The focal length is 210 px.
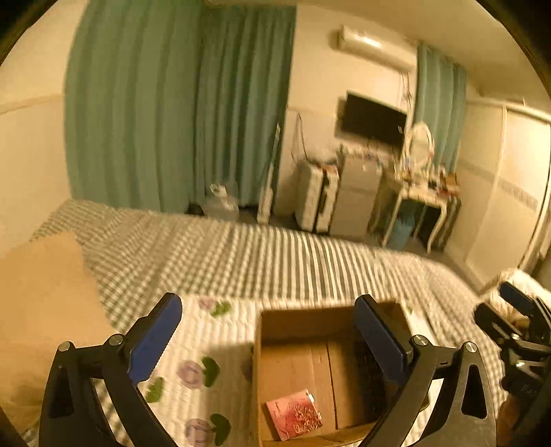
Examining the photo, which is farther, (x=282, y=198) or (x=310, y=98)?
(x=282, y=198)

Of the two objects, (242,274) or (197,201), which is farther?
(197,201)

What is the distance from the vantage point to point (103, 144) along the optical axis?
2.511ft

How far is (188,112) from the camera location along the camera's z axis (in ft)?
5.634

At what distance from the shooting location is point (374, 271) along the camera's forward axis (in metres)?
0.497

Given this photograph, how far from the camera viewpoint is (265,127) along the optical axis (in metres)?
1.981

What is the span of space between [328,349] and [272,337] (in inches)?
4.14

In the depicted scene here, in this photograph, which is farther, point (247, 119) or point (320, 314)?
point (247, 119)

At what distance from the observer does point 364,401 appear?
23.5cm

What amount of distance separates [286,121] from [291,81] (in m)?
0.447

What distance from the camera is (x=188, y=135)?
1867 mm

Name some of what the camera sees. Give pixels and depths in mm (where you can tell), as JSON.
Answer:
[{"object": "white floral quilt", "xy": [207, 344], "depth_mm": 310}, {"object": "pink rose-patterned case", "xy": [293, 413], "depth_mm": 226}, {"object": "grey checked bedcover", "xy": [240, 254], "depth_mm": 499}, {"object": "tan pillow", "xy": [41, 309]}, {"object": "black remote", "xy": [367, 371], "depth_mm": 276}, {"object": "open cardboard box", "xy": [310, 312], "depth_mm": 274}]

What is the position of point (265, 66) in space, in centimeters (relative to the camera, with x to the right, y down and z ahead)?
(-1.5, -172.2, 165.8)

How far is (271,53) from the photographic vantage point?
1558 mm

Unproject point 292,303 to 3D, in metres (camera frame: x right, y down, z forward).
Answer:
(0.050, 0.134, 0.404)

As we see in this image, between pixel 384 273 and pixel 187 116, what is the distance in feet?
6.769

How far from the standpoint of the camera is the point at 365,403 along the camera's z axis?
0.232 metres

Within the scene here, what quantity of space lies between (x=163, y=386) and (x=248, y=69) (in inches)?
93.96
